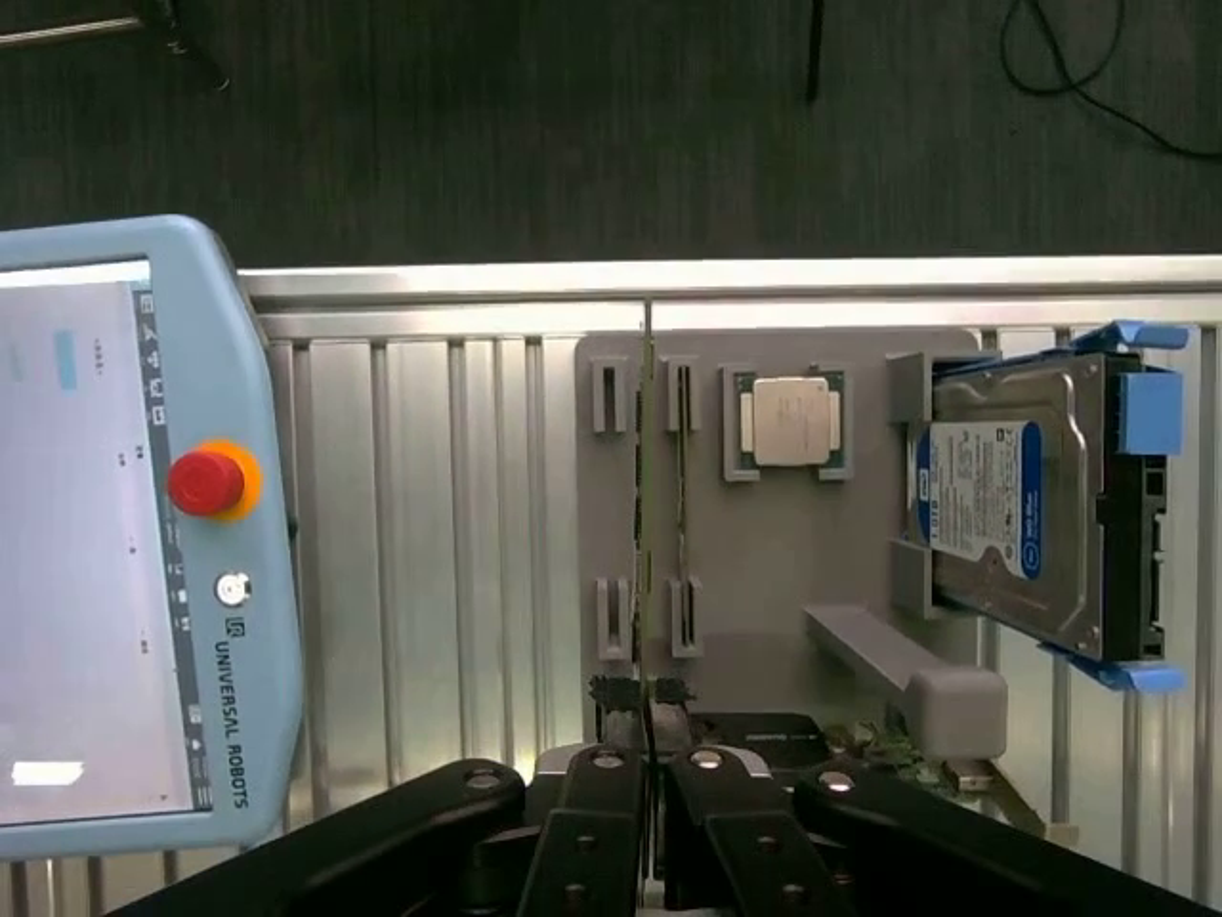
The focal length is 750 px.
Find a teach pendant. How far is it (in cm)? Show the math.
Pixel: (115, 537)
Opposite edges: (150, 216), (150, 851)
Span in the image = 851 − 216 = 635 px
True span ≈ 29.6 cm
Depth = focal length × true span ÷ span in the image = 750 × 29.6 ÷ 635 = 35.0 cm
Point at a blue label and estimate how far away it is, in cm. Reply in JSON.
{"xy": [1012, 505], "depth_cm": 28.7}
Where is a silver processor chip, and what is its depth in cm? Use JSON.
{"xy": [787, 419], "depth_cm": 37.0}
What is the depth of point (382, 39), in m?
1.21
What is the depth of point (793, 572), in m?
0.39
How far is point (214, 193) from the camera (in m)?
1.20
